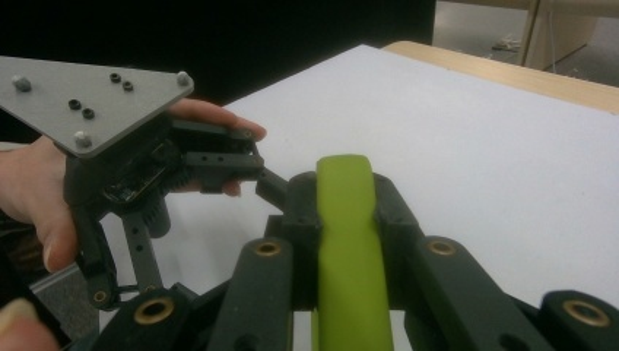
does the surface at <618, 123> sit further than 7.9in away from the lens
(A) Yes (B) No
A
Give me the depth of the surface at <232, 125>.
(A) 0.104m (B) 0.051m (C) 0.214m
C
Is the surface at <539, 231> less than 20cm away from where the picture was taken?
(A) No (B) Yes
A
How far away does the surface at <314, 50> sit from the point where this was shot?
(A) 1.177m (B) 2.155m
A
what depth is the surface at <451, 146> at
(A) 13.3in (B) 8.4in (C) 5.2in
A
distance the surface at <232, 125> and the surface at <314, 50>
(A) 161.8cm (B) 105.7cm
B
